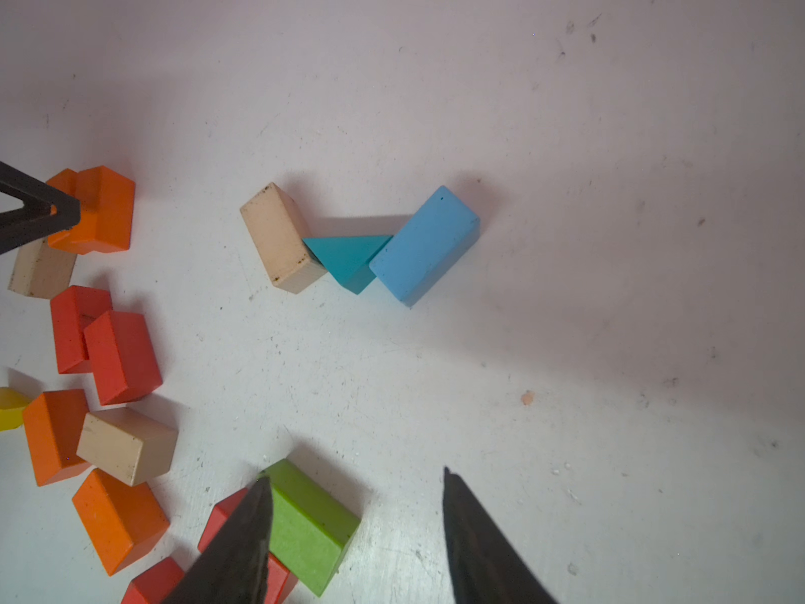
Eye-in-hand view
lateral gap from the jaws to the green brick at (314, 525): 1 inch left
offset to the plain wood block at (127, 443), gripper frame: 6 inches left, then 4 inches down, then 4 inches forward
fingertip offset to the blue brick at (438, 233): 2 inches right, then 1 inch up, then 4 inches forward
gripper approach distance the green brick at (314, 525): 2 inches
